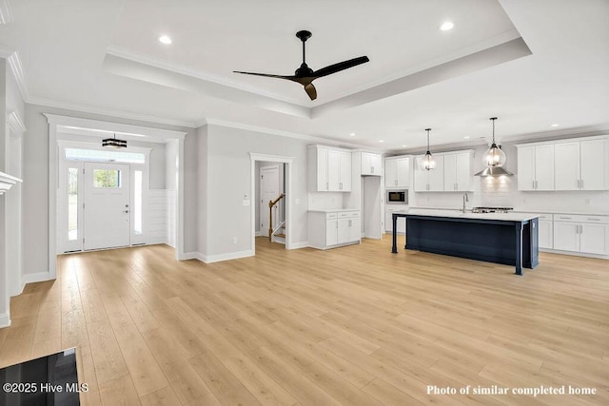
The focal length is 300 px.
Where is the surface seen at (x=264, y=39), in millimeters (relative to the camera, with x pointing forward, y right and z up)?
(3215, -439, 1775)

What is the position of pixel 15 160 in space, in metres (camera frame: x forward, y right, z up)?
(3.86, -3.76, 0.56)

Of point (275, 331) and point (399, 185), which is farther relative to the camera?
point (399, 185)

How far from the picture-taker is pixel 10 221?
372 centimetres

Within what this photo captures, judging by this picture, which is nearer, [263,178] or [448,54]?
[448,54]

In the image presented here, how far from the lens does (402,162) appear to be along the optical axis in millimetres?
9398

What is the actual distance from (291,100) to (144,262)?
4.18m

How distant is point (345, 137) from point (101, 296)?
5866 millimetres

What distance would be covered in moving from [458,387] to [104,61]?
469 centimetres

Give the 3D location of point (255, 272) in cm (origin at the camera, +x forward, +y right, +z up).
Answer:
(507, -84, -119)

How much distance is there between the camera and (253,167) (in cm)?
650

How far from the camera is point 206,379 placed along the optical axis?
7.02 ft

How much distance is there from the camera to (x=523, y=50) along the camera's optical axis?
3098mm

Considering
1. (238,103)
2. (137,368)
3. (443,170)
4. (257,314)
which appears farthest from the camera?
(443,170)

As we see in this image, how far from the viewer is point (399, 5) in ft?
8.73

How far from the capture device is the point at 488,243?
569cm

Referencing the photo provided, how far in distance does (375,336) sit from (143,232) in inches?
274

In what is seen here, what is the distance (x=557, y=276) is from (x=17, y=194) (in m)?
8.04

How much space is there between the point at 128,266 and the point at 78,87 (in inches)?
122

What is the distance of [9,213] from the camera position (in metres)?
3.40

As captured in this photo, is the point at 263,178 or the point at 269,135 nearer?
the point at 269,135

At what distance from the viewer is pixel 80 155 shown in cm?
688

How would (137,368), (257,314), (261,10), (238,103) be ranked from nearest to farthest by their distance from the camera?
(137,368), (261,10), (257,314), (238,103)
